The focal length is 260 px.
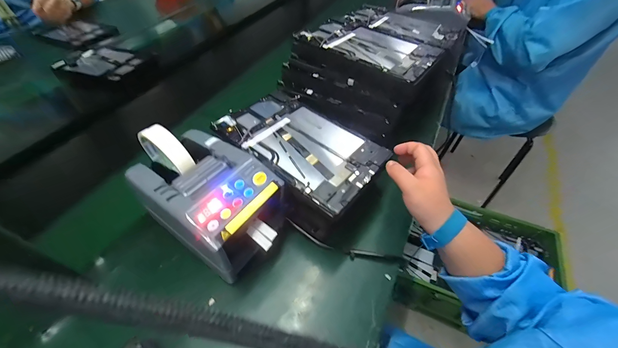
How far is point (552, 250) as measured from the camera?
948mm

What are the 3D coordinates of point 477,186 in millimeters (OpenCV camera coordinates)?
(1060, 76, 1651)

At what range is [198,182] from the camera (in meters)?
0.303

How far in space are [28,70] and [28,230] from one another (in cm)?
62.9

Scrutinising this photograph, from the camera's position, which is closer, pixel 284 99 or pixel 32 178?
pixel 284 99

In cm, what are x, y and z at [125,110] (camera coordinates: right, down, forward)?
(-81.4, -28.0, 116.7)

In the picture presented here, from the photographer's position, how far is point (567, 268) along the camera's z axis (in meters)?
0.952

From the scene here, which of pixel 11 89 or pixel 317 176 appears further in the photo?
pixel 11 89

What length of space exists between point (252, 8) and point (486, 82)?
1.605m

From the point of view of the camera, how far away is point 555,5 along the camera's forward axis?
27.13 inches

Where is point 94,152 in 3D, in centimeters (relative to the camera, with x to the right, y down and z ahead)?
(-89.1, -8.8, 109.4)

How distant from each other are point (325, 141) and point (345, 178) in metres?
0.078

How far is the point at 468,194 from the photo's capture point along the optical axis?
5.621ft

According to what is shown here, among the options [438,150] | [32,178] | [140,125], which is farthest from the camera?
[438,150]

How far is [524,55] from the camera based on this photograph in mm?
772

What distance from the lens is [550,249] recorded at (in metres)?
0.949

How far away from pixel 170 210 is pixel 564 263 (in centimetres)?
128.8

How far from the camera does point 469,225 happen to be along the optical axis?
335 mm

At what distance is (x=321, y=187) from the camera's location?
0.335 meters

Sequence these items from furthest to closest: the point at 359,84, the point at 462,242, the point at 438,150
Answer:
the point at 438,150, the point at 359,84, the point at 462,242

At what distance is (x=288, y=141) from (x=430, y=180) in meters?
0.200

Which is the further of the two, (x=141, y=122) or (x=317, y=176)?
(x=141, y=122)

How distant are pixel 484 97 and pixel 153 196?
3.582ft
